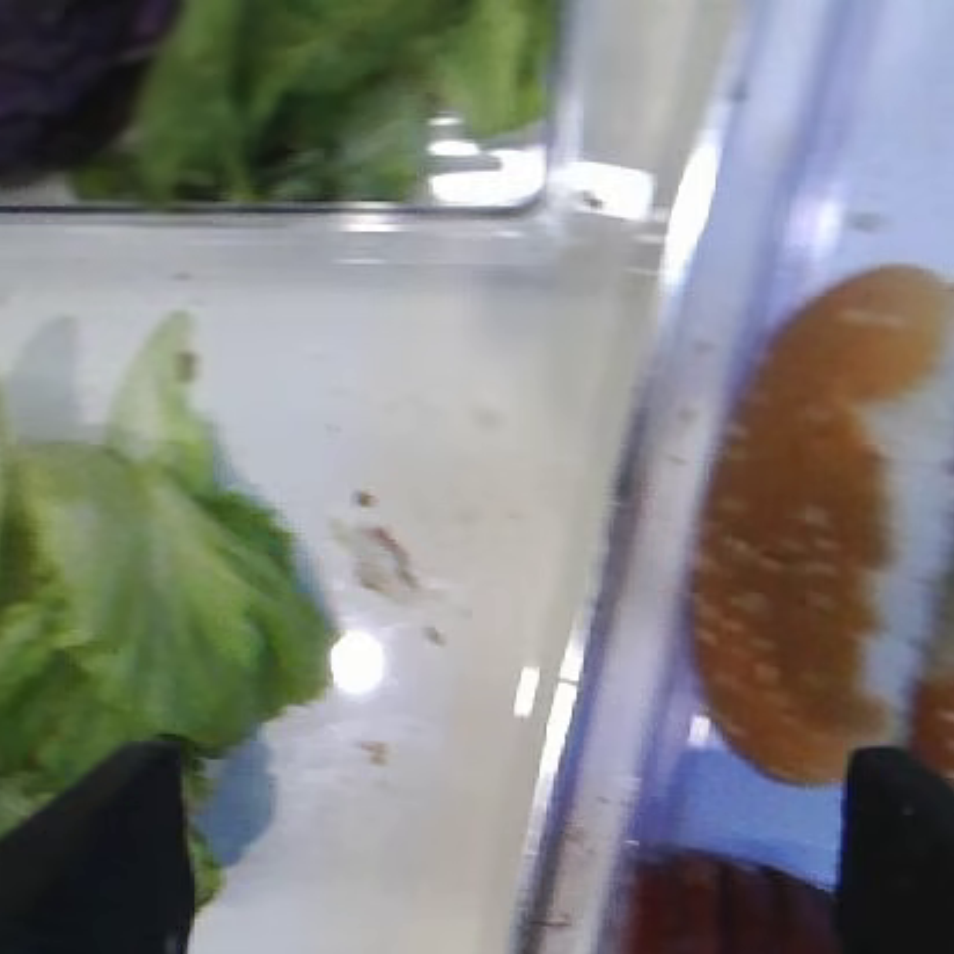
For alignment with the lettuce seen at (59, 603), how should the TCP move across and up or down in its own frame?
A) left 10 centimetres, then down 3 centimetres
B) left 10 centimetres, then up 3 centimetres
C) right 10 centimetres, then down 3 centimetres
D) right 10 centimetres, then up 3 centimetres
A
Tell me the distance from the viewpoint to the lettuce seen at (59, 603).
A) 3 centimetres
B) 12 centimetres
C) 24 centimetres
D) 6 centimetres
C
